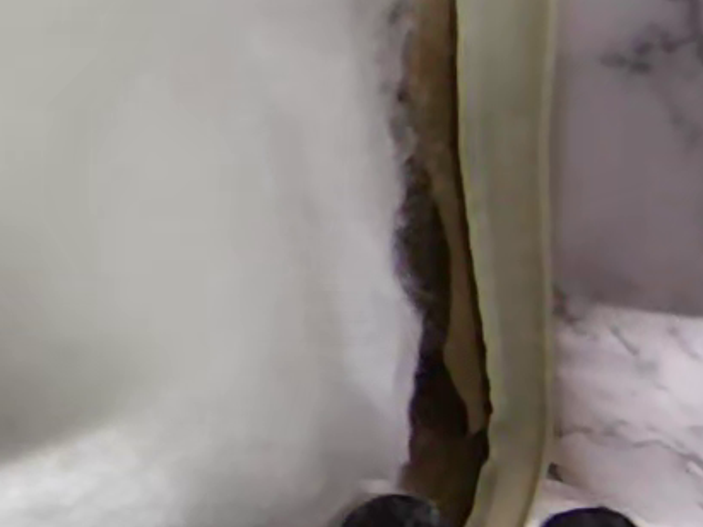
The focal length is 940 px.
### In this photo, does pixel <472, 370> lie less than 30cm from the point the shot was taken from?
yes

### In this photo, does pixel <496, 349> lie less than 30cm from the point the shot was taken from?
yes

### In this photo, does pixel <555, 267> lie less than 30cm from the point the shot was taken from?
yes

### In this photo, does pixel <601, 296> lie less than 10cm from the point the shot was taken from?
no

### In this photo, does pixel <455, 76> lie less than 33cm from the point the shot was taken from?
yes

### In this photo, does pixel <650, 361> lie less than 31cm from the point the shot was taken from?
yes

